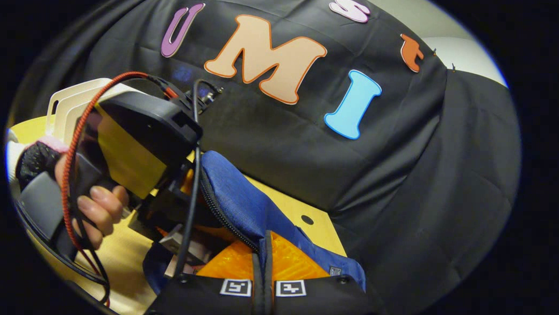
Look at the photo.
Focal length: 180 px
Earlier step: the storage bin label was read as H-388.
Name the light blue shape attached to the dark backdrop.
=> A letter I
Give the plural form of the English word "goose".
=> Geese
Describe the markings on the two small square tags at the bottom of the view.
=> They are black and white square patterns, like printed fiducial markers.
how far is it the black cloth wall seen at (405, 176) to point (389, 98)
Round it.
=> 0.41 m
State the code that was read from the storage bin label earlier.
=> The storage bin label read H-388.
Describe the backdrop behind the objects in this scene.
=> It is a dark black cloth hung up like a curtain, with colourful letters on it.
